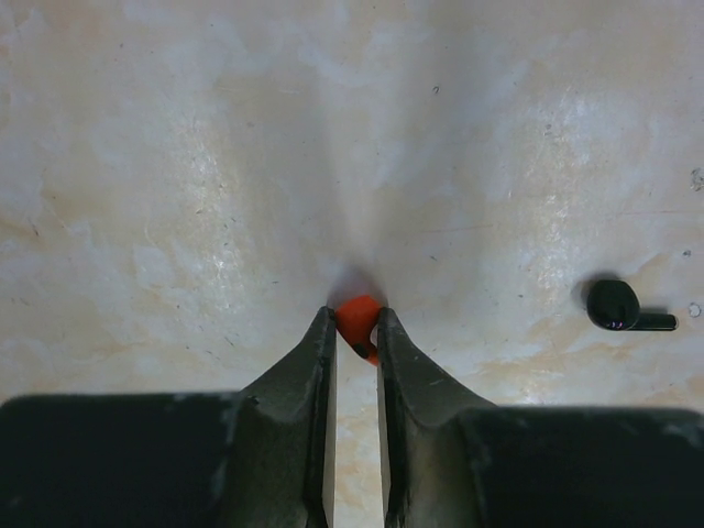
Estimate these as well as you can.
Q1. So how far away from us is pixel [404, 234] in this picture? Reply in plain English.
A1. Looks like 5.4 inches.

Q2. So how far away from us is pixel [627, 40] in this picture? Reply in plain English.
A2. Looks like 4.4 inches.

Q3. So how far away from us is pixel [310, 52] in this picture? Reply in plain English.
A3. Looks like 4.6 inches.

